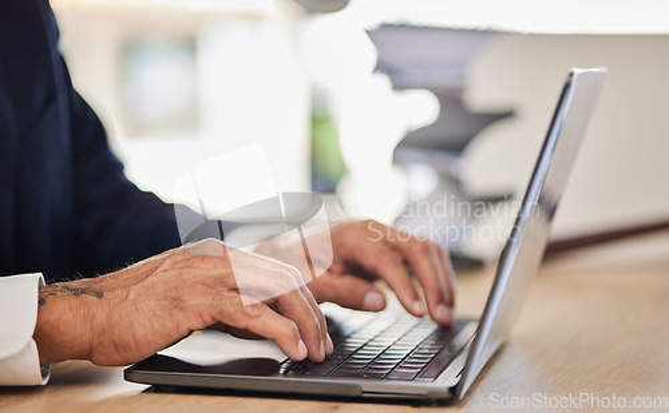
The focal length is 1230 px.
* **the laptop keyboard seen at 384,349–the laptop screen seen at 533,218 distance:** 5.5 in
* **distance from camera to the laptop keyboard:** 32.6 in
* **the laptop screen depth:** 30.2 in
